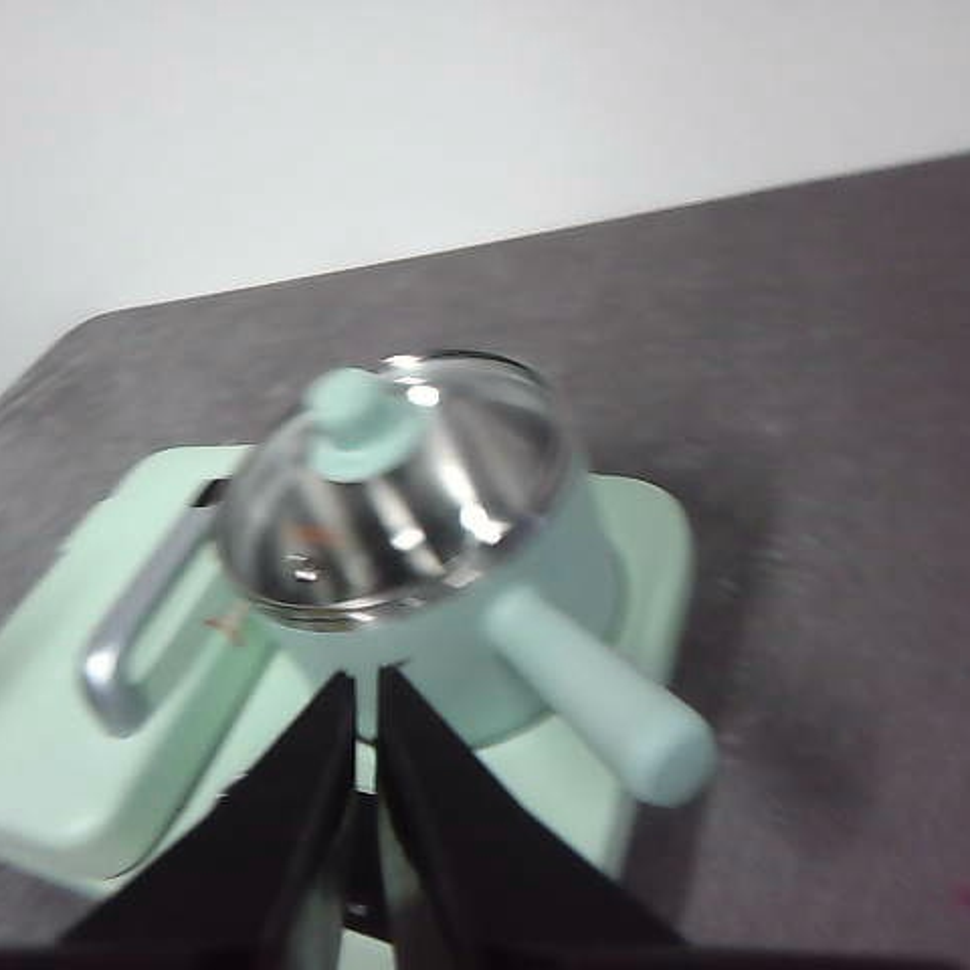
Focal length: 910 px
If the chrome handle were nudged slightly leftward in the image, would it get farther sideways from the lid?
Yes.
Which is nearer the left edge of the frame, the chrome handle or the lid?
The chrome handle.
If you crop this photo a little at a time from the top edge, which of the lid or the chrome handle gets cut off first?
The lid.
